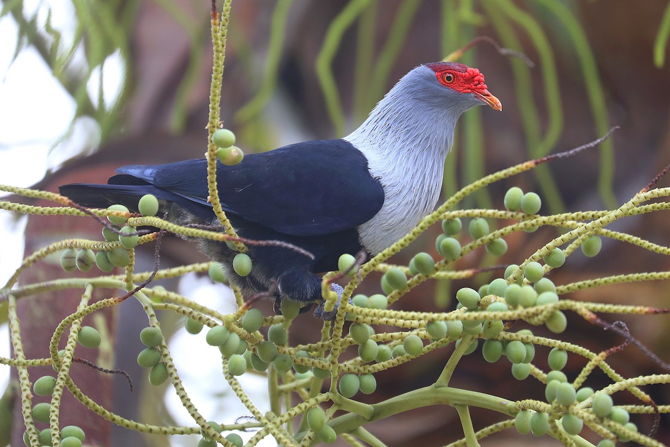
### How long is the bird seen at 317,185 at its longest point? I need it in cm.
Probably 22.3 cm.

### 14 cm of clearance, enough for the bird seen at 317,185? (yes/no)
yes

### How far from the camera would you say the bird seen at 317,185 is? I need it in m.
The camera is 0.543 m from the bird seen at 317,185.

